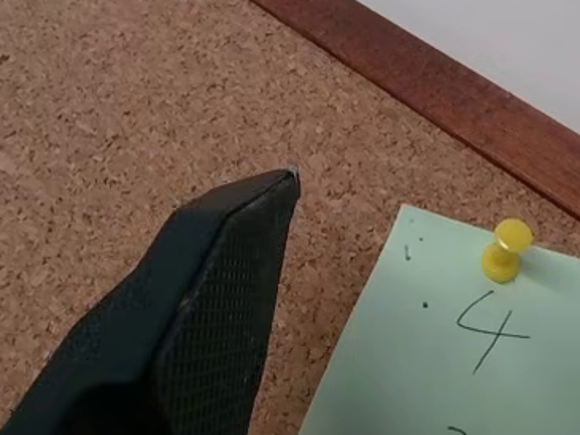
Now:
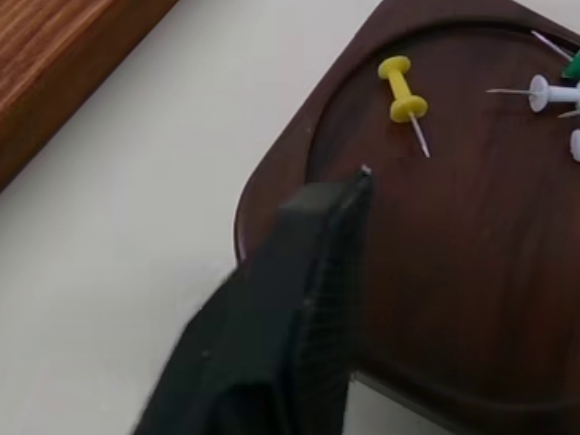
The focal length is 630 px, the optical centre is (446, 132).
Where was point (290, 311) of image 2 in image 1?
on the gripper
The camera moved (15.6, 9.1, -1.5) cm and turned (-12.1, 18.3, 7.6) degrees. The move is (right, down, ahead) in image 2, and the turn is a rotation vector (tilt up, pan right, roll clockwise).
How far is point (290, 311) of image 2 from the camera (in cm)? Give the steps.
Match in image 1: it moves with the camera, so can't triangulate
Estimated depth ≈ 6.5 cm
